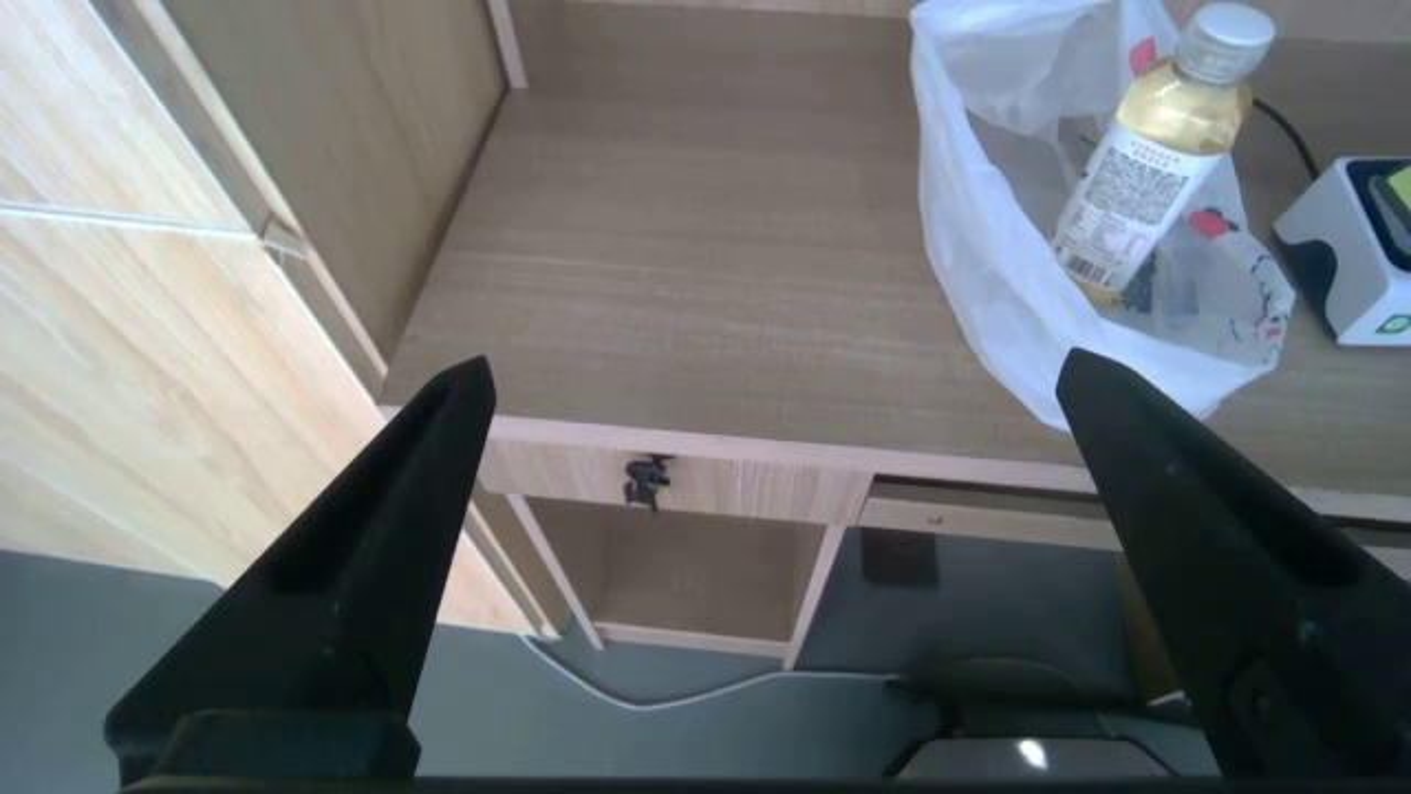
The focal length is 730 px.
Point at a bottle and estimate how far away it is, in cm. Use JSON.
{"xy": [1187, 100], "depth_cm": 38.7}
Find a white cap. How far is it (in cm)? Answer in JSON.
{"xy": [1226, 36], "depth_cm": 36.2}
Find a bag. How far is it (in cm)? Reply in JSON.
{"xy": [1030, 65], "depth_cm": 54.4}
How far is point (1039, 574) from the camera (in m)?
1.144
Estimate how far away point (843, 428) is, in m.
0.440
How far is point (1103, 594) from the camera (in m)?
1.128
